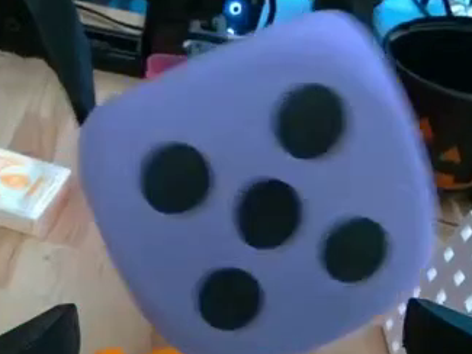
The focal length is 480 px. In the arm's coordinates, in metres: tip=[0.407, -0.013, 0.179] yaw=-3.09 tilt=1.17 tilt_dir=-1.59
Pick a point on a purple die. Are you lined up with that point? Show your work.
Purple die: at (254, 193)
Spot straight below the gripper: (254, 329)
Gap right in the image: about -0.005 m
Gap up in the image: about 0.016 m
Image right, in the arm's axes = (cos(yaw), sin(yaw)) = (cos(-3.09), sin(-3.09)) = (-0.999, -0.052)
Image up, in the arm's axes = (-sin(yaw), cos(yaw)) = (0.052, -0.999)
Move = gap right * image right + gap up * image up = -0.005 * (-0.999, -0.052) + 0.016 * (0.052, -0.999) = (0.006, -0.016) m
Target = tip + move = (0.407, -0.013) + (0.006, -0.016) = (0.413, -0.029) m
Distance to move = sqrt(0.006^2 + (-0.016)^2) = 0.017 m
Lined up (within 0.02 m)? 0.017 < 0.02, so yes
